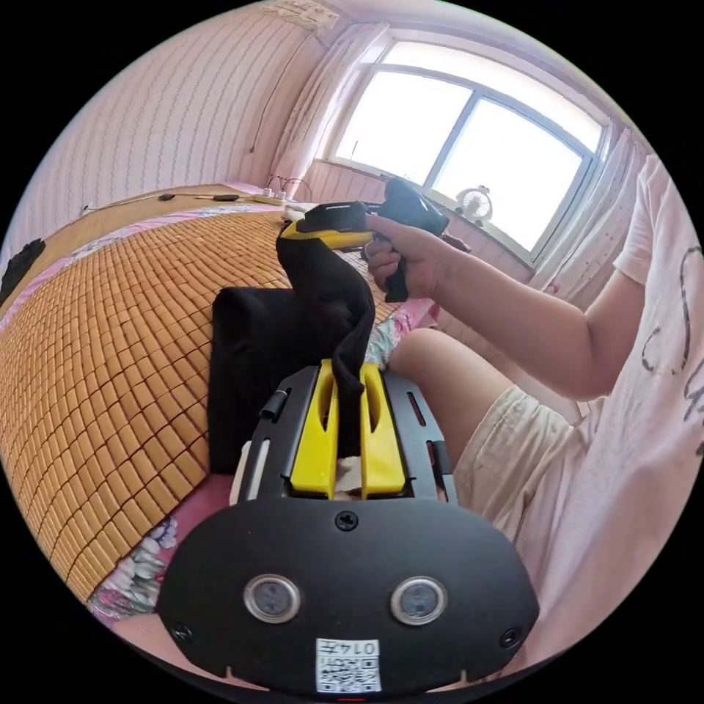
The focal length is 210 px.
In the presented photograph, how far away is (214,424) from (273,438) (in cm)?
16.9

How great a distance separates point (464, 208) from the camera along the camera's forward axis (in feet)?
3.371

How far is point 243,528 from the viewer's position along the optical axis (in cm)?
4.0

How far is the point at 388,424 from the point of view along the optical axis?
82mm

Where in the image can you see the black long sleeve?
(257, 352)

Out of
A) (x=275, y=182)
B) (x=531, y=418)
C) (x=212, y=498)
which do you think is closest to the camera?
(x=212, y=498)

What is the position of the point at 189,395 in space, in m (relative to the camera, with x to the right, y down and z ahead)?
(-0.197, 0.043, 0.201)

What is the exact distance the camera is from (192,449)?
16.7cm

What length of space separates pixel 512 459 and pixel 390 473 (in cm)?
20.9

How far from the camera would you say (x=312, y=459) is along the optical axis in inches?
2.66

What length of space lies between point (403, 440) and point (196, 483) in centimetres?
21.0

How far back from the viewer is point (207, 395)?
21.1cm

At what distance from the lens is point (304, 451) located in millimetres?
70

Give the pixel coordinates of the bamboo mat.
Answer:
(110, 323)

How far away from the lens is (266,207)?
82.1 cm

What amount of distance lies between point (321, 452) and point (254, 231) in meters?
0.758

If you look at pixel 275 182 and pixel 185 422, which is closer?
pixel 185 422

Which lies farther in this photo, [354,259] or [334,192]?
[334,192]

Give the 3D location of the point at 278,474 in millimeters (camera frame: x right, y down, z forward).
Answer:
(-25, 39, 61)
